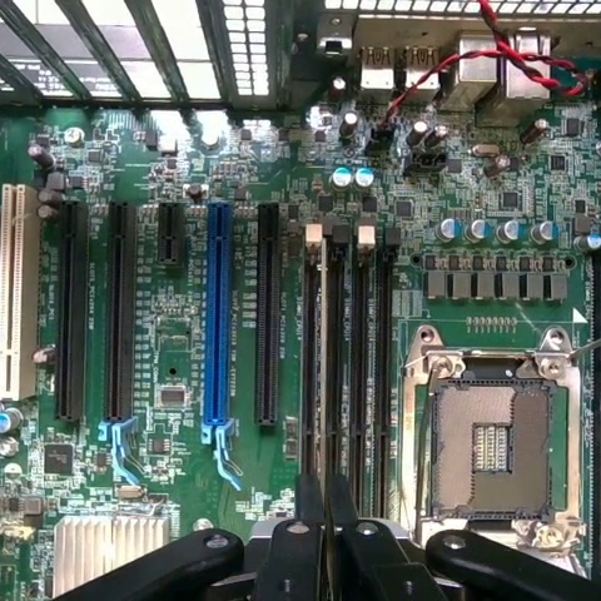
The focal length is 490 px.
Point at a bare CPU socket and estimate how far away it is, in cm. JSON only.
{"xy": [496, 440], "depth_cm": 20.9}
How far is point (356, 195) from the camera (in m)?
0.213
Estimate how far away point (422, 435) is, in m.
0.208
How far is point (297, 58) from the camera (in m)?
0.202
